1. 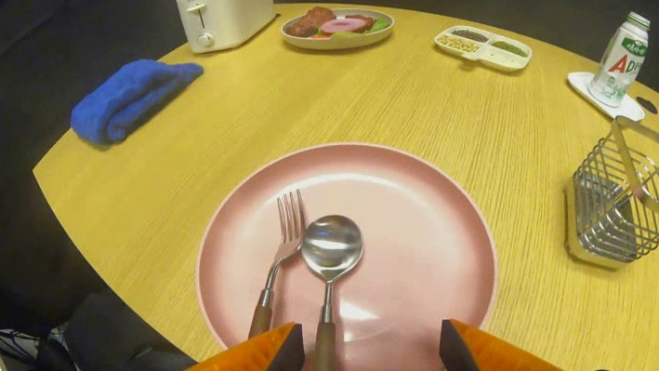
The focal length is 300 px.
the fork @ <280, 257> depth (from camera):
20 cm.
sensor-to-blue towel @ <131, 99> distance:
32 cm.
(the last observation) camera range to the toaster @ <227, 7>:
41 cm.
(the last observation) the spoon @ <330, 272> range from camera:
19 cm.
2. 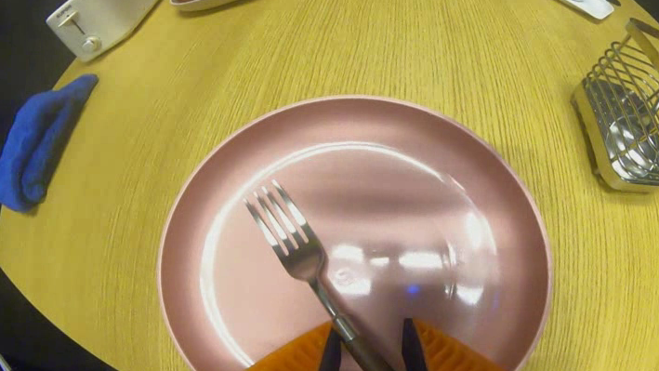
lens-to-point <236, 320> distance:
15 cm.
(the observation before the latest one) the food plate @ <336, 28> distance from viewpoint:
45 cm.
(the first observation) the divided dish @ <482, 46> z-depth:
41 cm.
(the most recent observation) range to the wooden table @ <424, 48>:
21 cm.
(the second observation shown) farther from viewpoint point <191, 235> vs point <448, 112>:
Point <448, 112>.
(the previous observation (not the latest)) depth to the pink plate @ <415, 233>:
21 cm.
